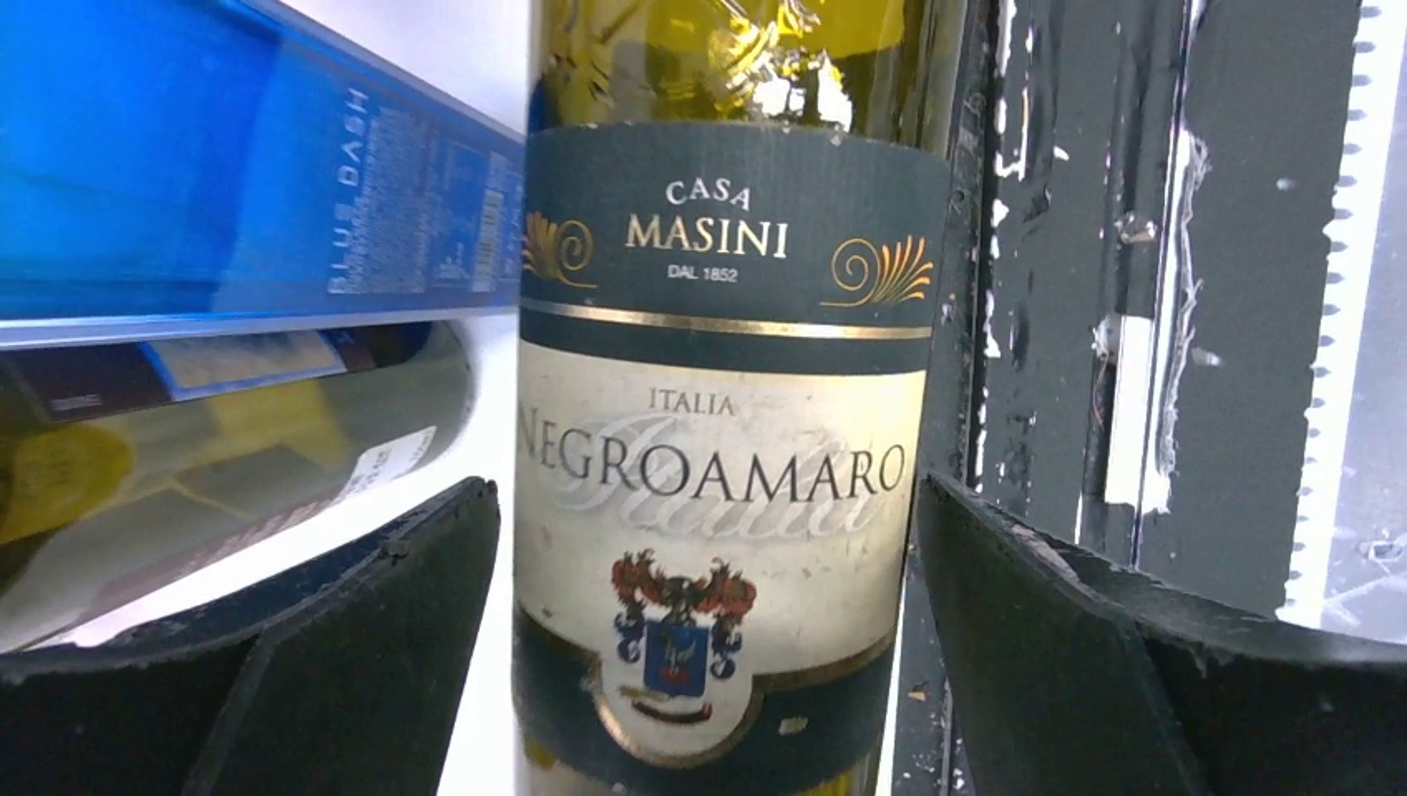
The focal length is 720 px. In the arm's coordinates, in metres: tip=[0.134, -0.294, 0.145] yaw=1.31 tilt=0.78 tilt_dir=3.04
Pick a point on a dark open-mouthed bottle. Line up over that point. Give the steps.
Dark open-mouthed bottle: pixel (735, 208)
Where the gripper would land: (704, 489)
Gap right in the image ≈ 0.013 m
Gap up in the image ≈ 0.049 m
Image right, in the arm's axes = (cos(yaw), sin(yaw)) = (cos(1.31), sin(1.31)) = (0.258, 0.966)
Image up, in the arm's axes = (-sin(yaw), cos(yaw)) = (-0.966, 0.258)
Move = gap right × image right + gap up × image up = 0.013 × (0.258, 0.966) + 0.049 × (-0.966, 0.258) = (-0.044, 0.025) m
New position = tip + move = (0.134, -0.294) + (-0.044, 0.025) = (0.090, -0.269) m
Distance to move = √((-0.044)² + 0.025²) = 0.051 m
Already lined up (within 0.02 m)? 0.051 ≥ 0.02, so no
